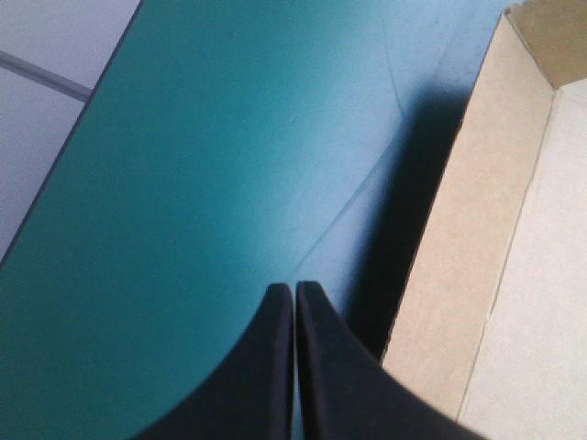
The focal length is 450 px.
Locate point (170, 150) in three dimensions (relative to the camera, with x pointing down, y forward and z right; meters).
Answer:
(-0.029, 0.284, -0.075)

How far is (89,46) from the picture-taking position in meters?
0.283

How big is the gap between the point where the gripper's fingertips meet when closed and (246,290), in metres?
0.168

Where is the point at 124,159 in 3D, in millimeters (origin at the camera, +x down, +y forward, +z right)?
(-24, 281, -102)

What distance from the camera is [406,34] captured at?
30.8cm

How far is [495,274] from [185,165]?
0.696 feet

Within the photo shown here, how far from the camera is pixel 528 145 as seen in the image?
0.305 metres

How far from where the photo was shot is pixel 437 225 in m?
0.246

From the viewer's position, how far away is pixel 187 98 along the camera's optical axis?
288mm

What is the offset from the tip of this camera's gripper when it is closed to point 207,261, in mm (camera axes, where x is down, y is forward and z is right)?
(9, 162, -53)

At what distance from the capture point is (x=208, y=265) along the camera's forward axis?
0.926 ft

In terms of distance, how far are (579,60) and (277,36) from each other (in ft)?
0.627

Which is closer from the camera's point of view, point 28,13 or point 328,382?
point 328,382

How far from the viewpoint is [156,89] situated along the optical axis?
0.286m

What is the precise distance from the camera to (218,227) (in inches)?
11.20

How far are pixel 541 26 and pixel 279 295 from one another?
0.823ft

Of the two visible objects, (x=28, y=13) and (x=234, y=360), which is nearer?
(x=234, y=360)

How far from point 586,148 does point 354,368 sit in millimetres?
313

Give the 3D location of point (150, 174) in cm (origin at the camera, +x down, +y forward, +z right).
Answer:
(-1.4, 28.2, -8.6)

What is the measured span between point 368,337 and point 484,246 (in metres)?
0.093

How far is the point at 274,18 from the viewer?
0.299 metres

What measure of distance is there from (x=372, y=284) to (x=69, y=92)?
22.4 cm

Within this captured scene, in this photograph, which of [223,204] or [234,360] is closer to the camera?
[234,360]

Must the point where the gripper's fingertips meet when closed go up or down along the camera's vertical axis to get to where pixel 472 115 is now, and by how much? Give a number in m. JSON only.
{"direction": "up", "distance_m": 0.077}

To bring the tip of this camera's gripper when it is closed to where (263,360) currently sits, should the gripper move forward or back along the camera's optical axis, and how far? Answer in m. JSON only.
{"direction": "back", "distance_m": 0.040}
